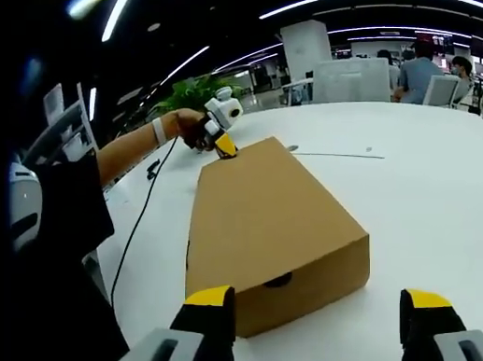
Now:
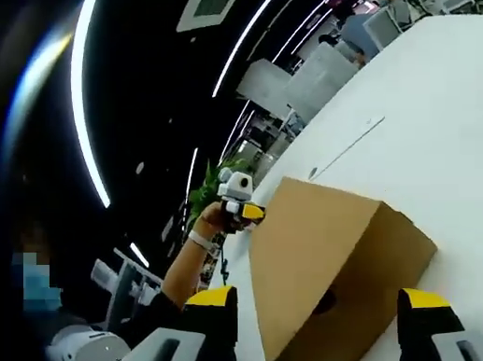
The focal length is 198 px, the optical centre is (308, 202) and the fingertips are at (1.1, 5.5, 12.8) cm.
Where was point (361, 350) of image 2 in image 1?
[268, 326]
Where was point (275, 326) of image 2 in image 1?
[207, 267]
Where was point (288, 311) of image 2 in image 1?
[233, 266]
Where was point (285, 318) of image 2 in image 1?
[224, 270]
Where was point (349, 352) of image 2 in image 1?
[258, 323]
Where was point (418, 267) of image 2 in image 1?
[353, 285]
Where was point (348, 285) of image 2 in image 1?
[300, 277]
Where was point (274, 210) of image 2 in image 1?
[246, 158]
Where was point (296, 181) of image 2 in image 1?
[283, 149]
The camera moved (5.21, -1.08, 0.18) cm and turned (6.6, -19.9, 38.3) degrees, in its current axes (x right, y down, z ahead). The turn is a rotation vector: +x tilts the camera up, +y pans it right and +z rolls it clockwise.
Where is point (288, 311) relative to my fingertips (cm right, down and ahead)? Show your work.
In image 1: (233, 266)
Lens distortion: large, but it mostly cancels out here
Without the rotation = (233, 266) rotated by (-6.6, 19.9, -38.3) degrees = (362, 300)
Parallax in x = 362 - 288 = 74 px
Pixels from centre = 362 - 308 = 54 px
Depth = (focal length × move right - pixels from centre × move ahead) / parallax = (198 × 5.21 - 54 × 0.18) / 74 = (1031.58 - 9.72) / 74 = 1021.86 / 74 = 13.8 cm
Right of the camera ≈ -1.6 cm
Down from the camera ≈ 8.5 cm
From the fingertips = (right, down, depth) - fingertips = (-1.6, 8.5, 13.8) - (1.1, 5.5, 12.8) = (-2.7, 3.0, 1.0) cm
Would the fingertips close on that exact spot? no
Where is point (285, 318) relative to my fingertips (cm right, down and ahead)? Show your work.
In image 1: (224, 270)
Lens distortion: large, but it mostly cancels out here
Without the rotation = (224, 270) rotated by (-6.6, 19.9, -38.3) degrees = (357, 308)
Parallax in x = 357 - 285 = 72 px
Pixels from centre = 357 - 308 = 49 px
Depth = (focal length × move right - pixels from centre × move ahead) / parallax = (198 × 5.21 - 49 × 0.18) / 72 = (1031.58 - 8.82) / 72 = 1022.76 / 72 = 14.2 cm
Right of the camera ≈ -1.9 cm
Down from the camera ≈ 9.5 cm
From the fingertips = (right, down, depth) - fingertips = (-1.9, 9.5, 14.2) - (1.1, 5.5, 12.8) = (-3.0, 4.0, 1.4) cm
Would the fingertips close on that exact spot? no
